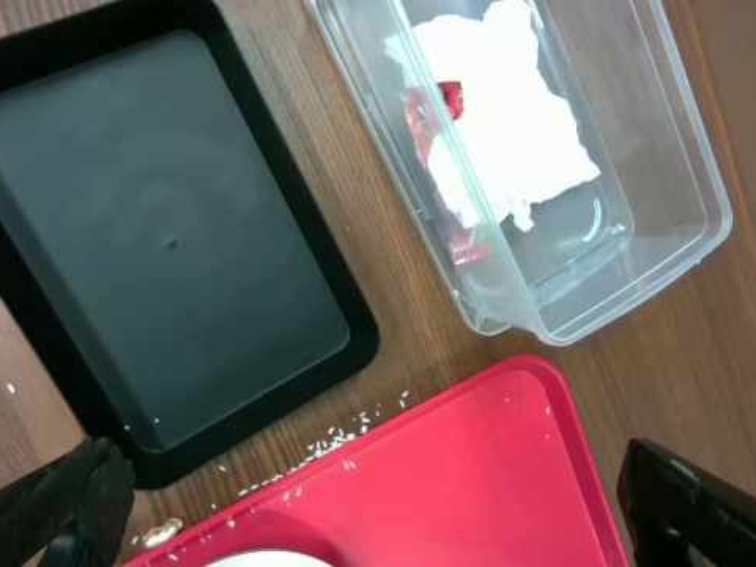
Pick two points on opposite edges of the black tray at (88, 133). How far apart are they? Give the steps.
Physical size ≈ 29.0 cm
Edges: (33, 30), (267, 425)
Size in pixels = √((267 − 33)² + (425 − 30)²) = 459 px
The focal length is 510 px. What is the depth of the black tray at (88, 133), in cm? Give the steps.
Depth = focal length × physical size ÷ size in pixels = 510 × 29.0 ÷ 459 = 32.2 cm
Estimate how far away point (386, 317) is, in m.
0.396
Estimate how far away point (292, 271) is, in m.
0.371
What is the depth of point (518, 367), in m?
0.431
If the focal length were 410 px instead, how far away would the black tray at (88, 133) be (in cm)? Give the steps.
Depth = focal length × physical size ÷ size in pixels = 410 × 29.0 ÷ 459 = 25.9 cm
